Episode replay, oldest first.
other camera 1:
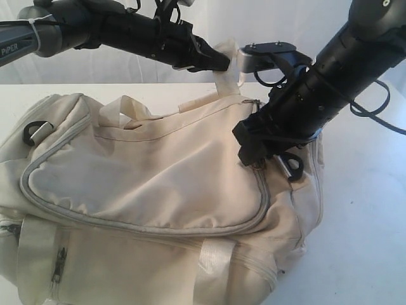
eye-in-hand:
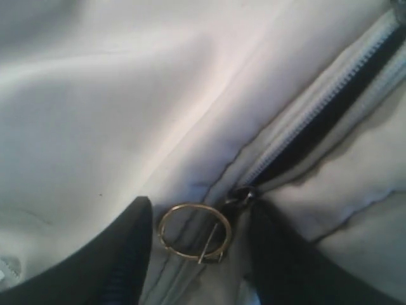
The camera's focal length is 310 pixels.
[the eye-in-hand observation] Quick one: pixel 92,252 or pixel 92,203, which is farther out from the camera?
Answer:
Pixel 92,203
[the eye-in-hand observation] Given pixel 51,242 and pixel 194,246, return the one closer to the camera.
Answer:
Pixel 194,246
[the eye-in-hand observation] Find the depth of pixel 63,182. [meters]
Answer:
Roughly 0.169 meters
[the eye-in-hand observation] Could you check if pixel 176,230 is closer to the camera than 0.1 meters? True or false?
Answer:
False
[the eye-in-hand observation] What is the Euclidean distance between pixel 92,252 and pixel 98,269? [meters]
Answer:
Roughly 0.008 meters
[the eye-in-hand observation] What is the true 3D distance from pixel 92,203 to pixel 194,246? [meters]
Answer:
Roughly 0.067 meters
